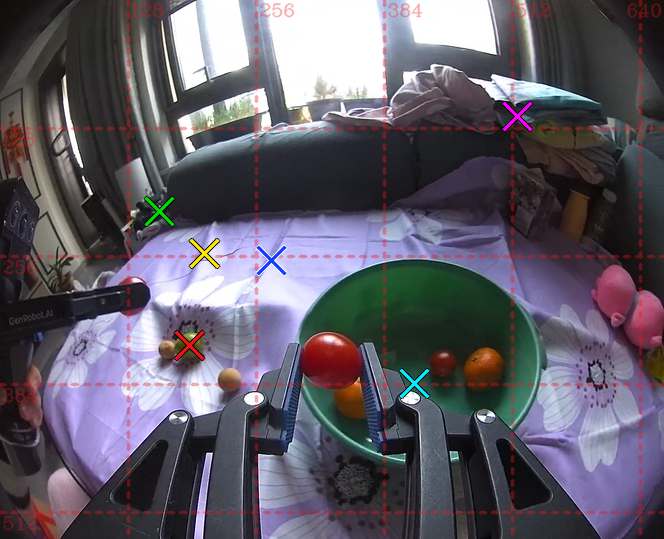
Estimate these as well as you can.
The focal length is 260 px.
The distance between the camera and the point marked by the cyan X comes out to 0.233 meters.
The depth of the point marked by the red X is 0.285 meters.
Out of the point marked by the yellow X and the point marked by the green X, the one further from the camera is the point marked by the green X.
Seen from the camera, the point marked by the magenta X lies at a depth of 0.350 meters.
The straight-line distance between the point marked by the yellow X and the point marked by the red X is 0.248 meters.
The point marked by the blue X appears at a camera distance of 0.438 meters.
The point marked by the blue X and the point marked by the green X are 0.585 meters apart.
